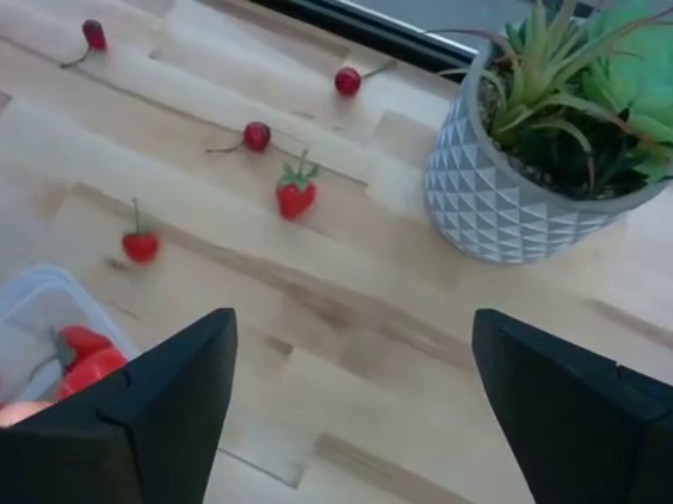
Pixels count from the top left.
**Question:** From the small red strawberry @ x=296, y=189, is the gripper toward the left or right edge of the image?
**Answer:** right

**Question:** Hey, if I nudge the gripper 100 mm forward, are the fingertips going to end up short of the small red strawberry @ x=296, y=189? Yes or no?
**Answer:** yes

